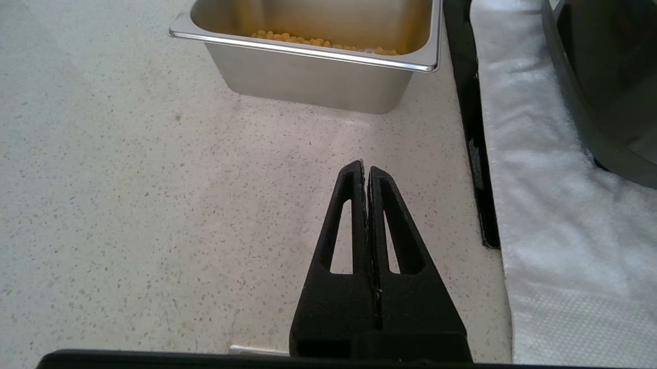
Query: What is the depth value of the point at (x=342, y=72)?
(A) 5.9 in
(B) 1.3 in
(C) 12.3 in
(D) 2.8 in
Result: (C) 12.3 in
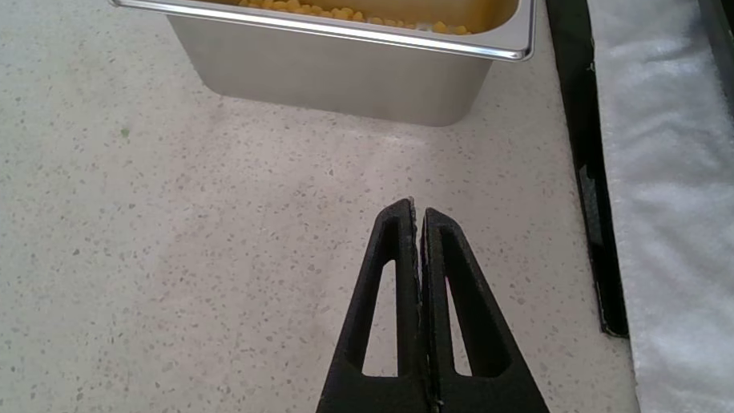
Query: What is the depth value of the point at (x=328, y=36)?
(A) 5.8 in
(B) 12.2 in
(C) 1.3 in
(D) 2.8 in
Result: (B) 12.2 in
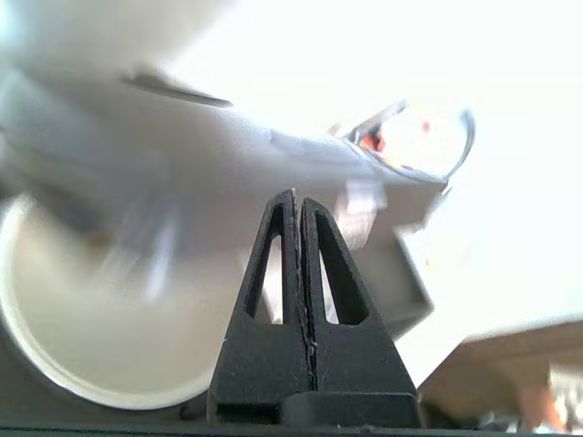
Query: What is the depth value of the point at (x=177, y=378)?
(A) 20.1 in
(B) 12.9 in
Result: (B) 12.9 in
